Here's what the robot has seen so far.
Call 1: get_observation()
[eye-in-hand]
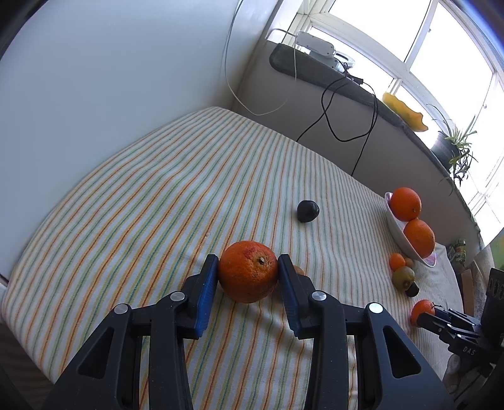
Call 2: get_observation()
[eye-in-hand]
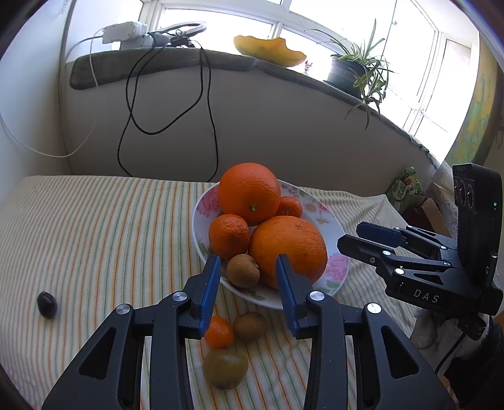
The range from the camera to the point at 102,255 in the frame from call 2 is 0.148 m.
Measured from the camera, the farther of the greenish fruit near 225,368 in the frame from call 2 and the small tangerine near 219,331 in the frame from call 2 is the small tangerine.
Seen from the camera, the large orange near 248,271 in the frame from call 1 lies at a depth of 0.097 m.
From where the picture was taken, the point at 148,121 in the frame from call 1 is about 0.197 m away.
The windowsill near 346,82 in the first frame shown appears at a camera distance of 0.378 m.
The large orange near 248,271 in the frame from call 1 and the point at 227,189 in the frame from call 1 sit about 0.111 m from each other.
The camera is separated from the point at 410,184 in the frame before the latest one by 0.490 m.
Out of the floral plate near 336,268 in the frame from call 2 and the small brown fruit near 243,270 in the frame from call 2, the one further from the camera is the floral plate.
